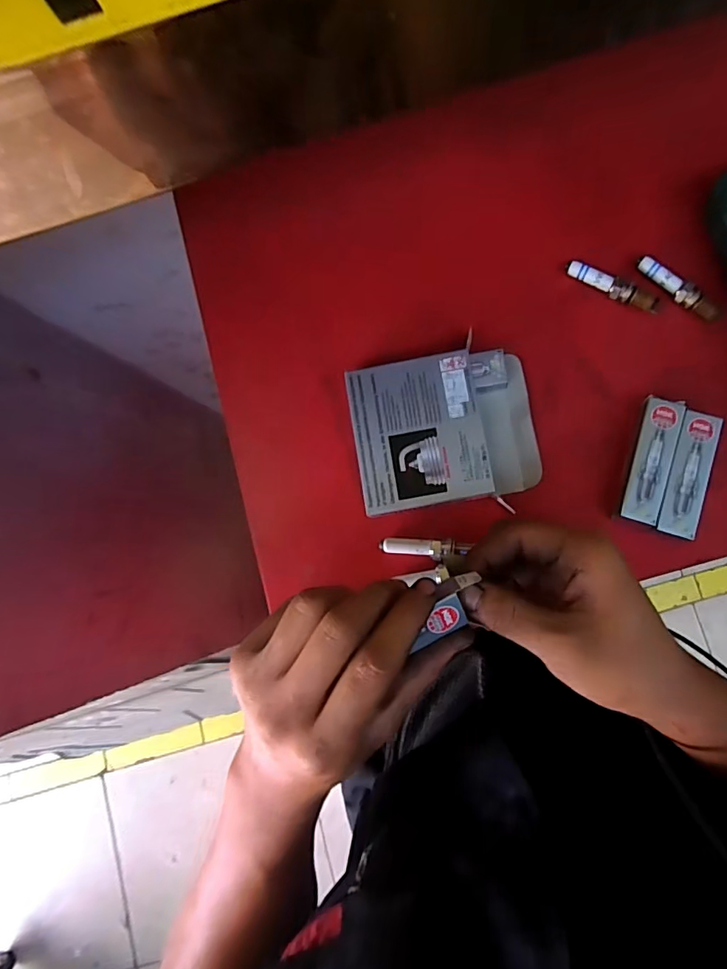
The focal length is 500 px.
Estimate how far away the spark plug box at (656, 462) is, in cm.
33.7
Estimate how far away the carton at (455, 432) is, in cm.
34.8
